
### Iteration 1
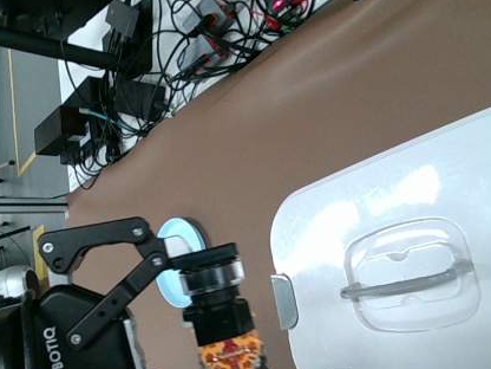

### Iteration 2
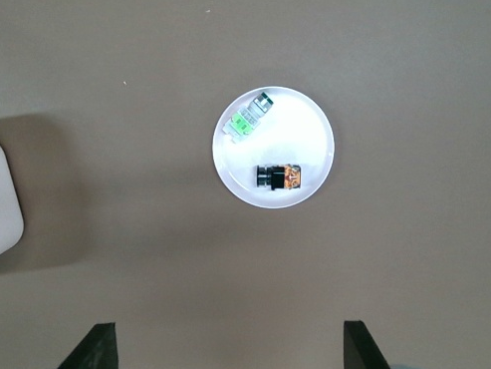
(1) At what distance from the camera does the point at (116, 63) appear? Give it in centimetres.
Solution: 60.2 centimetres
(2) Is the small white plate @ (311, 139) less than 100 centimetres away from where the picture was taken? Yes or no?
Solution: yes
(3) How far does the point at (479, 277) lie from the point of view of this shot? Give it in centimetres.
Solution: 61.1 centimetres
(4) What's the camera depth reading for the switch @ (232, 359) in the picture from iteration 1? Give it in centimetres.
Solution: 23.7 centimetres
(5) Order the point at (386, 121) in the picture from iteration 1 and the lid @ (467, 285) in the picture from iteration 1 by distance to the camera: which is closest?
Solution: the lid @ (467, 285) in the picture from iteration 1
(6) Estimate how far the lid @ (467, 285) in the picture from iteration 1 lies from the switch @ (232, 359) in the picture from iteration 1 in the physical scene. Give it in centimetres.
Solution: 24.2 centimetres
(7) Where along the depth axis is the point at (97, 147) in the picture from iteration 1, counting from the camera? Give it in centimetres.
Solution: 121.3 centimetres
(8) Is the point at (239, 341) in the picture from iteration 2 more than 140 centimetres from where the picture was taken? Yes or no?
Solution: no
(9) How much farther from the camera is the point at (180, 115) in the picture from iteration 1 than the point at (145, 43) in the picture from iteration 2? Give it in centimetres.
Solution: 37.8 centimetres
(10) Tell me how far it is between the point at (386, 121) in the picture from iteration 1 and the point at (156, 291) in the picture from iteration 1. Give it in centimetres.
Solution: 64.2 centimetres
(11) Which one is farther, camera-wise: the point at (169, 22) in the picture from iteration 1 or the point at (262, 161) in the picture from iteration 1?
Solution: the point at (169, 22) in the picture from iteration 1
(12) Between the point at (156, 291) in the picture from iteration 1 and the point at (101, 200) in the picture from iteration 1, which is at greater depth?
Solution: the point at (101, 200) in the picture from iteration 1
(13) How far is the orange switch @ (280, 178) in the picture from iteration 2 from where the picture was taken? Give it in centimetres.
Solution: 58.7 centimetres
